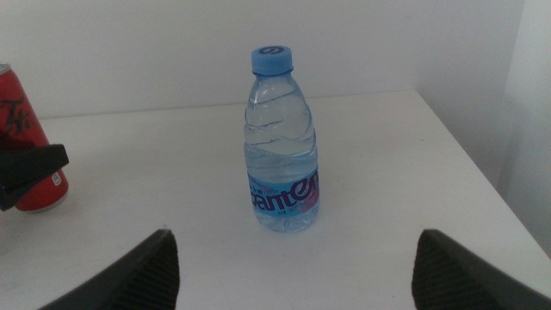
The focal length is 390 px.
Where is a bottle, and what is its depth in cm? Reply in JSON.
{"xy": [280, 147], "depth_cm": 31.9}
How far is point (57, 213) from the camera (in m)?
0.417
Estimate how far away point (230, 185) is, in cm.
43.9
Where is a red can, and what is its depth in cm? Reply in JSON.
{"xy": [21, 133], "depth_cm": 38.7}
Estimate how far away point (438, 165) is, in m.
0.443
